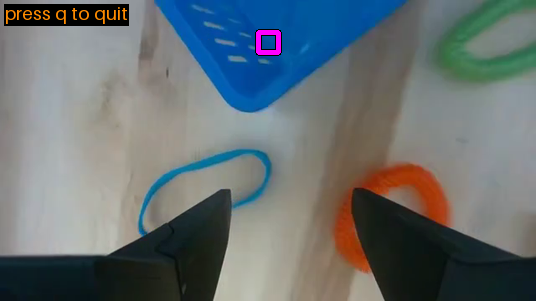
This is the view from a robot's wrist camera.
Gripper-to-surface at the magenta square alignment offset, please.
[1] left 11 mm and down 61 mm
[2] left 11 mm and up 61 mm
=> 2
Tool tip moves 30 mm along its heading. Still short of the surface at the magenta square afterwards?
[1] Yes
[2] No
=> 1
